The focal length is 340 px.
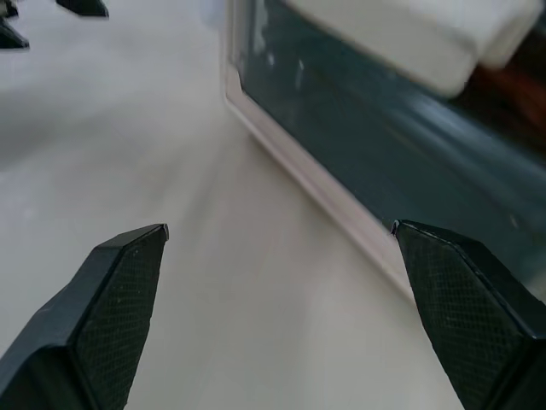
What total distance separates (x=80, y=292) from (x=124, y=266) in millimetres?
11

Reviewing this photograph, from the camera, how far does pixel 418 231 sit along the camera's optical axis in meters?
0.089

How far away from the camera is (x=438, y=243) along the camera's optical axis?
79 mm

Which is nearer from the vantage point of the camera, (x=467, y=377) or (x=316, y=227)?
(x=467, y=377)

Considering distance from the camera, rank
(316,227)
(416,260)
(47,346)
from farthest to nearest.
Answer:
(316,227) > (416,260) > (47,346)

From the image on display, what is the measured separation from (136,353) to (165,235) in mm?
34

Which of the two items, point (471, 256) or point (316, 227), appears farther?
point (316, 227)

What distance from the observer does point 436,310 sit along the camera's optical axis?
0.080 meters

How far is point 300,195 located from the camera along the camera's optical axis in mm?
281

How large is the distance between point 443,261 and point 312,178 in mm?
174

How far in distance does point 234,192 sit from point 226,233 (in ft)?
0.134

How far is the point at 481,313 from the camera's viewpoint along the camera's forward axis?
0.064 meters

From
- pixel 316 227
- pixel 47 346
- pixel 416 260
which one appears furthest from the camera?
pixel 316 227

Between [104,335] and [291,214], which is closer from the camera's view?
[104,335]

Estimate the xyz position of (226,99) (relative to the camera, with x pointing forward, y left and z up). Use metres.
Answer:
(0.283, 0.035, 0.089)

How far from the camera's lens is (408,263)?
96 mm

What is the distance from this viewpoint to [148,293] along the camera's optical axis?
0.087 metres

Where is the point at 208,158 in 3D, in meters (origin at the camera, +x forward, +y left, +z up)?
(0.298, 0.053, 0.041)

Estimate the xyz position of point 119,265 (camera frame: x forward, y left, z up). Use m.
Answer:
(0.069, 0.031, -0.012)

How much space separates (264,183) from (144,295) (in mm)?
208

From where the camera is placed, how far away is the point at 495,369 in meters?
0.061

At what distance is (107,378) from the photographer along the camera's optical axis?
0.211 ft

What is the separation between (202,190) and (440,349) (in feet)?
0.728
